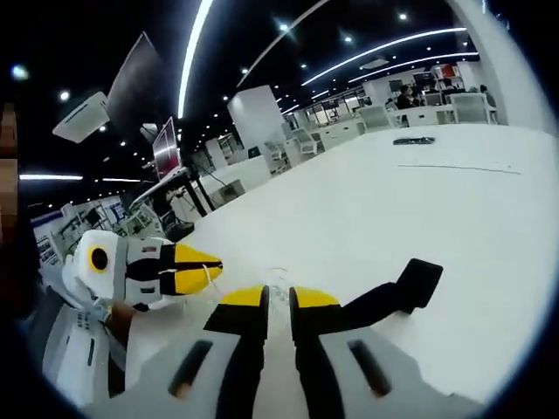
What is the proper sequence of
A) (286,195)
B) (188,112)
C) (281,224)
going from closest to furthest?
(281,224), (286,195), (188,112)

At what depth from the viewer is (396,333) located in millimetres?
83

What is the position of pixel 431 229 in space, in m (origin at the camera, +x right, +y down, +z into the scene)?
(0.165, 0.023, 0.148)

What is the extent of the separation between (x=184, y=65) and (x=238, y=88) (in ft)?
8.610

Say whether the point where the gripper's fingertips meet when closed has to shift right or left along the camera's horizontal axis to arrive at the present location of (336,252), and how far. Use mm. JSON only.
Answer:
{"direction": "right", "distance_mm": 52}

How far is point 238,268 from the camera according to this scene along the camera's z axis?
238 mm

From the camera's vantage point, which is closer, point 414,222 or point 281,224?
point 414,222

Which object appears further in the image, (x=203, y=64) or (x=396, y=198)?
(x=203, y=64)

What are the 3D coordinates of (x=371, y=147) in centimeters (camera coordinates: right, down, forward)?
(33.2, -21.7, 57.6)

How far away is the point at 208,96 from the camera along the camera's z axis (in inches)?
156.59

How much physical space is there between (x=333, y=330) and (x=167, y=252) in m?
0.164

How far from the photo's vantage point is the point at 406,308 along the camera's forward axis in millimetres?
91

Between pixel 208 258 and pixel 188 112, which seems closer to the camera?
pixel 208 258

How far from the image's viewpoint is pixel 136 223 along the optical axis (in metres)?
4.874

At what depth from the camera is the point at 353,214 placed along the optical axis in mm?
248

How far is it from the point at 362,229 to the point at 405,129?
0.780 metres

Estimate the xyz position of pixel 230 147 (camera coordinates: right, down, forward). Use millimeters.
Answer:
(-1529, -1883, 5465)

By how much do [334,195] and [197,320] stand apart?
0.299m

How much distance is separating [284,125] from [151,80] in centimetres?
300.6

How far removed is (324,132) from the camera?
108.53 inches

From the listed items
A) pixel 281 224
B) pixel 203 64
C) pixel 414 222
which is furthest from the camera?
pixel 203 64

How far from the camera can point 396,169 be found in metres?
0.319

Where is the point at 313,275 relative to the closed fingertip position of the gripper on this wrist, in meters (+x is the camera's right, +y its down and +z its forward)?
(0.023, 0.013, 0.048)

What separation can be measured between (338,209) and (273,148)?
439.9cm

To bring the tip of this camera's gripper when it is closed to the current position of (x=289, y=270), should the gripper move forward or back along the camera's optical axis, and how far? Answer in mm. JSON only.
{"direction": "forward", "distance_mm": 70}

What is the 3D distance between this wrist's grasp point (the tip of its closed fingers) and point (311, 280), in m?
0.050

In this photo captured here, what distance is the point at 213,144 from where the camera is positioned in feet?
17.777
